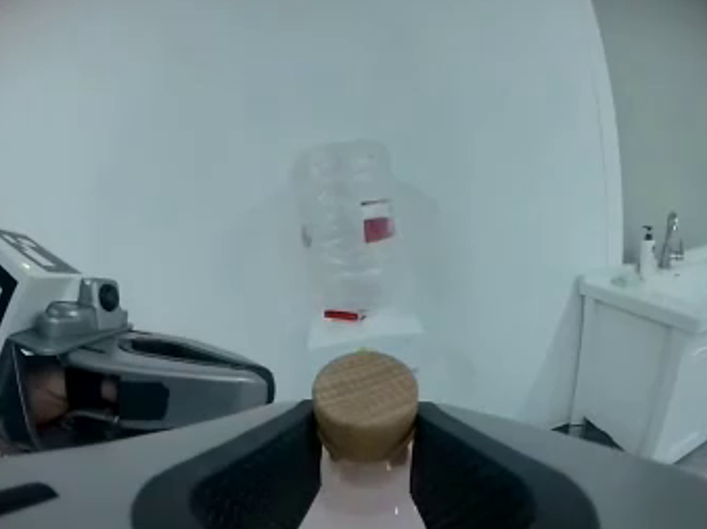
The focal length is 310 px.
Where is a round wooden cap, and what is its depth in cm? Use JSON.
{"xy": [365, 402], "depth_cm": 9.4}
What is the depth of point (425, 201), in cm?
104.3
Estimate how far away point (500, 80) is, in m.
1.009
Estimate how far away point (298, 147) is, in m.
0.983
